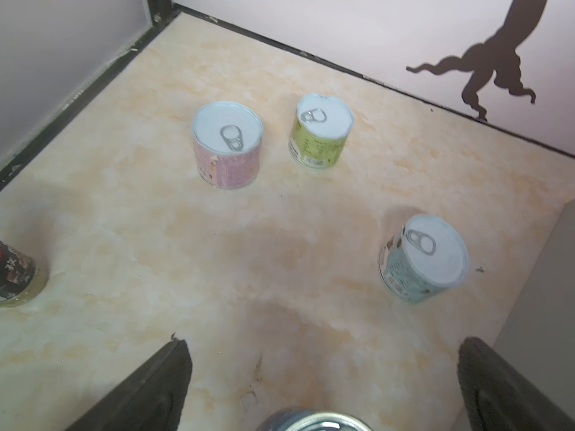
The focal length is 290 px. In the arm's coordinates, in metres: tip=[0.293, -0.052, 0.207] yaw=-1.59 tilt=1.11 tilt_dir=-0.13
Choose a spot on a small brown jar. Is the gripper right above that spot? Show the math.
Small brown jar: pixel (4, 274)
Spot straight below the gripper: (266, 396)
Offset right in the image ≈ -0.203 m
Offset up in the image ≈ 0.067 m
Image right, in the arm's axes = (cos(yaw), sin(yaw)) = (cos(-1.59), sin(-1.59)) = (-0.019, -1.000)
Image up, in the arm's axes = (-sin(yaw), cos(yaw)) = (1.000, -0.019)
Move = offset right × image right + offset up × image up = -0.203 × (-0.019, -1.000) + 0.067 × (1.000, -0.019) = (0.071, 0.202) m
Target = tip + move = (0.293, -0.052) + (0.071, 0.202) = (0.364, 0.150) m
Length of the move = √(0.071² + 0.202²) = 0.214 m
Lined up (within 0.02 m)? 0.214 ≥ 0.02, so no
